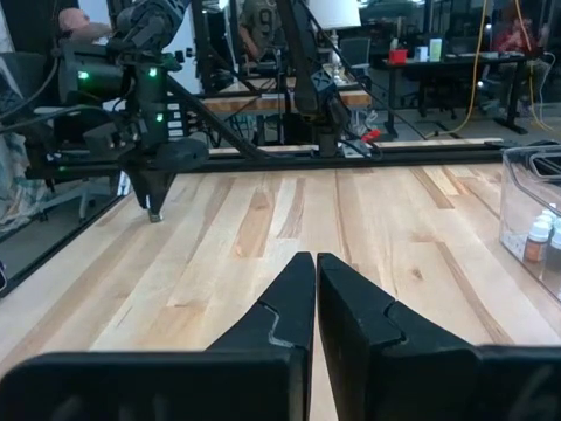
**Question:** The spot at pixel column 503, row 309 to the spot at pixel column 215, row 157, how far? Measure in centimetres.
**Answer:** 61.1

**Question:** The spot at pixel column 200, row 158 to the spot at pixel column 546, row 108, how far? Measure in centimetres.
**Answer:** 413.1

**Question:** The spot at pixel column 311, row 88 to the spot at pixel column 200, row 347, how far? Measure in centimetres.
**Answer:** 48.6

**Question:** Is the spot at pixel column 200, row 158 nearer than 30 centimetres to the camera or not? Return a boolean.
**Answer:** false

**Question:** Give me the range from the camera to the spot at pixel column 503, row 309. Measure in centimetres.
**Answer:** 34.8

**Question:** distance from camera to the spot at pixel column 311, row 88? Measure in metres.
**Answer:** 0.667

